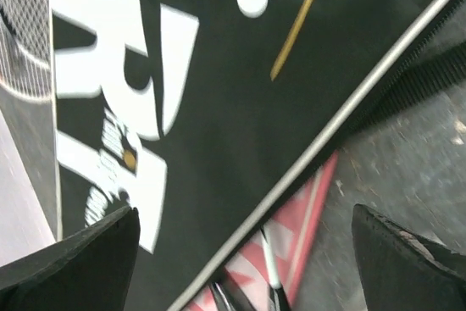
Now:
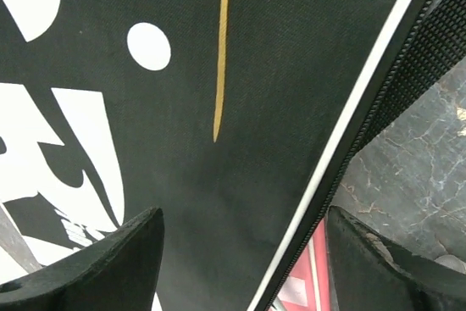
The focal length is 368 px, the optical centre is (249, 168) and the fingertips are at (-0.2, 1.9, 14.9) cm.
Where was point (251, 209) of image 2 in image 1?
[278, 139]
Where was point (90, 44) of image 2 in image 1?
out of view
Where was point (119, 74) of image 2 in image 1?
[219, 9]
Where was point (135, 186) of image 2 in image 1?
[190, 101]
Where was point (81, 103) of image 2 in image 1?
[180, 21]
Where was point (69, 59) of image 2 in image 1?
out of view
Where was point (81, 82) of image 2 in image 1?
[187, 6]
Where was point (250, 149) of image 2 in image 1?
[295, 89]
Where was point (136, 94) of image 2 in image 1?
[225, 28]
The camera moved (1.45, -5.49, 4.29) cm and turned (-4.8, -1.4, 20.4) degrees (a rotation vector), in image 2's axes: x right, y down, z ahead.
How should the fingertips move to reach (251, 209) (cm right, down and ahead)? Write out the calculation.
In image 1: (278, 139)
Lens distortion: small
Corrected for the turn = (278, 139) rotated by (4.8, 1.4, -20.4) degrees = (270, 98)
Parallax in y = 98 - 209 = -111 px
Pixels from centre = 98 - 168 = -70 px
Depth = (focal length * move down - pixels from centre * move ahead) / parallax = (368 * (-5.49) - (-70) * 4.29) / (-111) = (-2020.32 - (-300.3)) / (-111) = -1720.02 / (-111) = 15.5 cm
Right of the camera = (x - centre x) * depth / focal length = (251 - 249) * 15.5 / 368 = 0.1 cm
Down from the camera = (y - centre y) * depth / focal length = (209 - 168) * 15.5 / 368 = 1.7 cm
From the fingertips = (right, down, depth) - fingertips = (0.1, 1.7, 15.5) - (-0.2, 1.9, 14.9) = (0.3, -0.2, 0.6) cm
Is that point where the fingertips would close? yes
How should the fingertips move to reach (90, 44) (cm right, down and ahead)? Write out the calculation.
In image 1: out of view, so can't triangulate
Depth ≈ 14.0 cm
Right of the camera = (x - centre x) * depth / focal length = (90 - 249) * 14.0 / 368 = -6.0 cm
Down from the camera = (y - centre y) * depth / focal length = (44 - 168) * 14.0 / 368 = -4.7 cm
From the fingertips = (right, down, depth) - fingertips = (-6.0, -4.7, 14.0) - (-0.2, 1.9, 14.9) = (-5.8, -6.6, -0.9) cm
Is that point where the fingertips would close? no
